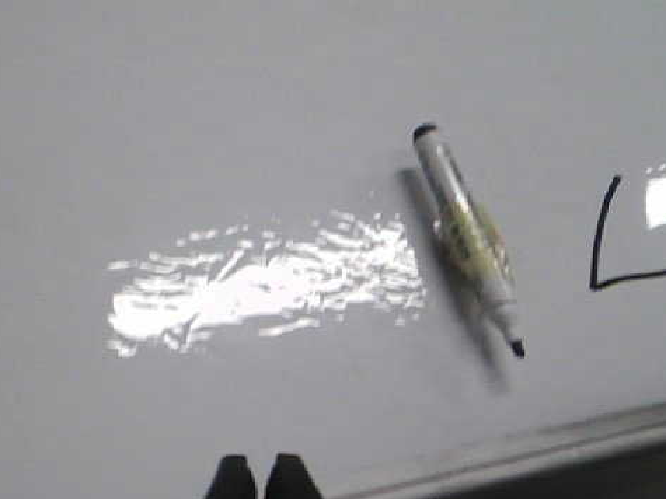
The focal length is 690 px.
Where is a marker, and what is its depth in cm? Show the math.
Position in the image: (466, 231)
Opposite edges: (448, 253), (495, 229)
Span in the image = √((495 − 448)² + (253 − 229)²) = 53 px
Actual span ≈ 2.6 cm
Depth = focal length × actual span ÷ span in the image = 690 × 2.6 ÷ 53 = 33.8 cm
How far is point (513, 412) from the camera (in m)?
0.307
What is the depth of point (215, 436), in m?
0.283
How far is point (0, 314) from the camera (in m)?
0.291
